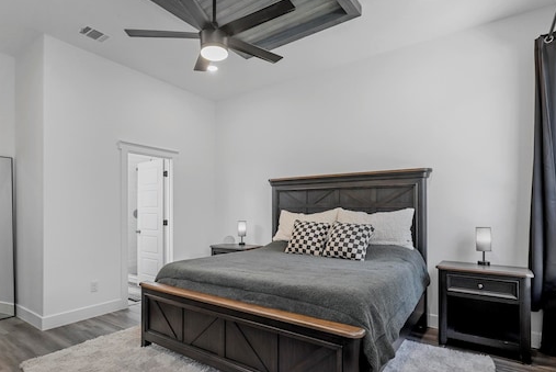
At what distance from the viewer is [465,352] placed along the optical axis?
294cm

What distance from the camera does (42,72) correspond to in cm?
348

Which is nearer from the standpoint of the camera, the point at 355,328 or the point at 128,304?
the point at 355,328

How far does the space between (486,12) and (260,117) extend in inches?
115

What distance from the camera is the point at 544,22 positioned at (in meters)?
3.36

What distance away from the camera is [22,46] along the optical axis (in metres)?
3.70

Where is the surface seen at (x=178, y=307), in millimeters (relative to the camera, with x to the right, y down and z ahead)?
(-818, 995, 2627)

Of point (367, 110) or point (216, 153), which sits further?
point (216, 153)

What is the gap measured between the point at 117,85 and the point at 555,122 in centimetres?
458

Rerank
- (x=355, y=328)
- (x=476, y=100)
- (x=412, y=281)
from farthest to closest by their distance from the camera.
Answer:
1. (x=476, y=100)
2. (x=412, y=281)
3. (x=355, y=328)

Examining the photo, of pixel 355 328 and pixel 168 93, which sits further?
pixel 168 93

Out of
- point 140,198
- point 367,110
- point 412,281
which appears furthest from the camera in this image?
point 140,198

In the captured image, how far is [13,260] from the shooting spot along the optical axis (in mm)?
3713

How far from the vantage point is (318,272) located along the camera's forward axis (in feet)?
8.30

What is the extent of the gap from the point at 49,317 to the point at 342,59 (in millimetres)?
4456

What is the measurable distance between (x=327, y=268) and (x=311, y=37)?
8.18 ft

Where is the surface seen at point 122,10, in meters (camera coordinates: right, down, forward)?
(-1.46, -1.63, 3.11)

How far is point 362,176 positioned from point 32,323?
405 cm

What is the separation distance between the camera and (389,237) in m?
3.56

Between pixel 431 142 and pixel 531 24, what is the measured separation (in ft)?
4.27

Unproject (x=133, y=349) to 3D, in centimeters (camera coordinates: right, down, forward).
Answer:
(-128, 144, 279)

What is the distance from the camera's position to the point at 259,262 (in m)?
2.99

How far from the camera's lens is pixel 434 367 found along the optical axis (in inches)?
103
